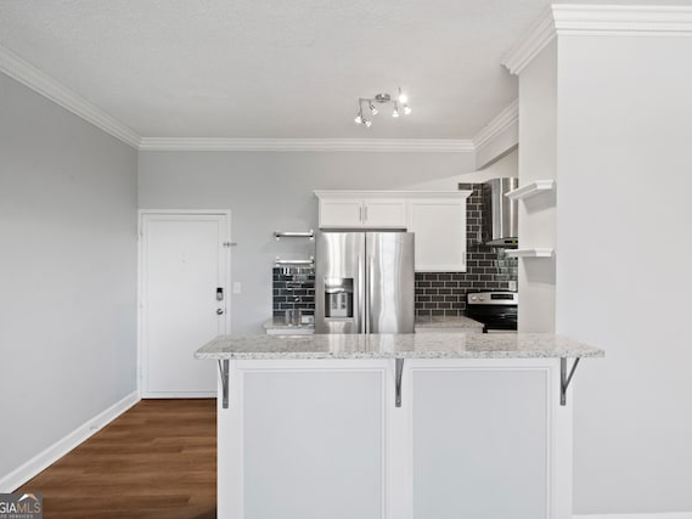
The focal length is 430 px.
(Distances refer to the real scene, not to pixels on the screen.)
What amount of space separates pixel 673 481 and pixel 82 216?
4243mm

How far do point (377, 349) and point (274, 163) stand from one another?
3.18 m

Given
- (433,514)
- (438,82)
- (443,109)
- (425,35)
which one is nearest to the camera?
(433,514)

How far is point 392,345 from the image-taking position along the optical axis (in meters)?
1.88

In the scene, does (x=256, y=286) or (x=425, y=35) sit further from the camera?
(x=256, y=286)

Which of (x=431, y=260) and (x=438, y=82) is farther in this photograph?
(x=431, y=260)

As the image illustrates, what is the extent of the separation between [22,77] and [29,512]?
8.74 ft

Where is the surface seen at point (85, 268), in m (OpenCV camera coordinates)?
(-2.10, 0.07, 3.54)

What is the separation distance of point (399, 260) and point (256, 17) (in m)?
2.23

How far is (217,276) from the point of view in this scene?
458 centimetres

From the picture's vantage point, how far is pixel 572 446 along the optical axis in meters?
2.04

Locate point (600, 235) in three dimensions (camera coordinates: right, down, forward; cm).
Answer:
(129, -12, 217)

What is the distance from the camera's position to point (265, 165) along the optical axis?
4552mm

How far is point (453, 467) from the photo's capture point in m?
1.95

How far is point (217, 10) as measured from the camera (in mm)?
2178

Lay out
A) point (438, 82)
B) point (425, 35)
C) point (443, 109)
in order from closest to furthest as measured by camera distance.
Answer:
point (425, 35)
point (438, 82)
point (443, 109)

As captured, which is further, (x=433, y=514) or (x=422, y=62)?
(x=422, y=62)

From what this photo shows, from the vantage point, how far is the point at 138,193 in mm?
4541

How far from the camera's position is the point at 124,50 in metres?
2.61

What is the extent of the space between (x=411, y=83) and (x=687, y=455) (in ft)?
8.93

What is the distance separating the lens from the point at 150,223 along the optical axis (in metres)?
4.57

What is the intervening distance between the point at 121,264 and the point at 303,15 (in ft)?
9.96

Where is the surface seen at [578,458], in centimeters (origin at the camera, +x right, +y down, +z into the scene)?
(117, 100, 215)
